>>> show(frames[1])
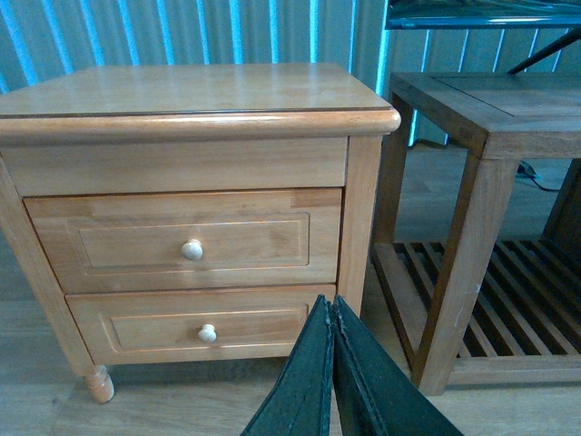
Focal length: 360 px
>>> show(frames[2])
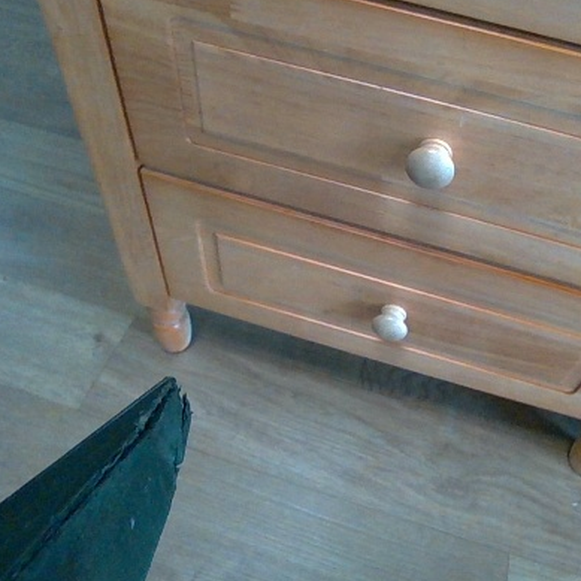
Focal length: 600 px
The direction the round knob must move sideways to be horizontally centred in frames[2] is left.
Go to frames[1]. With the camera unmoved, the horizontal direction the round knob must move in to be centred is right.
